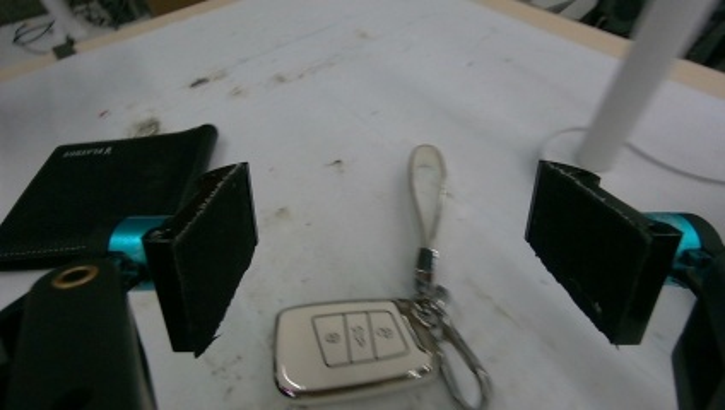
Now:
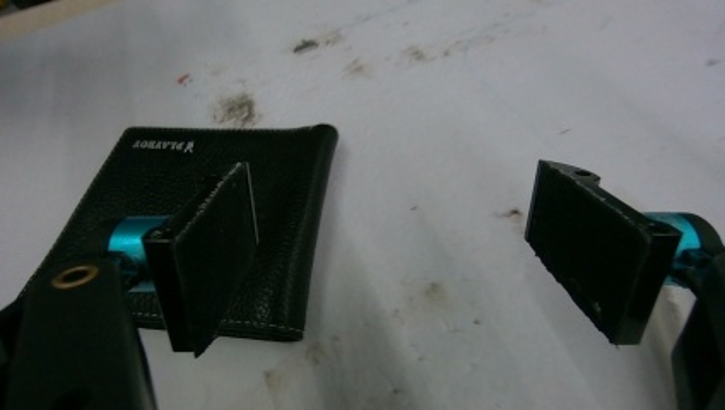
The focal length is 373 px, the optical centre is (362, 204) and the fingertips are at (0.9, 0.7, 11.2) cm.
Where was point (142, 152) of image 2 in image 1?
[70, 160]
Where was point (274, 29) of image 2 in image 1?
[175, 74]
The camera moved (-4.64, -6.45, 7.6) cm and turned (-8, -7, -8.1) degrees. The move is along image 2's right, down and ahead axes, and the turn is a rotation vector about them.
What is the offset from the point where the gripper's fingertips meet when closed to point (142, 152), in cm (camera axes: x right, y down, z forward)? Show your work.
Same point in image 1: (70, 160)
Lens distortion: small
With the camera's turn undone = (70, 160) rotated by (8, 7, 8.1) degrees = (141, 76)
Parallax in y = 76 - 152 = -76 px
Pixels from centre = 76 - 204 = -128 px
Depth = (focal length * move down - pixels from centre * move ahead) / parallax = (373 * (-6.45) - (-128) * 7.6) / (-76) = (-2405.85 - (-972.8)) / (-76) = -1433.05 / (-76) = 18.9 cm
Right of the camera = (x - centre x) * depth / focal length = (142 - 362) * 18.9 / 373 = -11.1 cm
Down from the camera = (y - centre y) * depth / focal length = (152 - 204) * 18.9 / 373 = -2.6 cm
From the fingertips = (right, down, depth) - fingertips = (-11.1, -2.6, 18.9) - (0.9, 0.7, 11.2) = (-12.0, -3.3, 7.7) cm
Would closing now pinch that exact spot? no
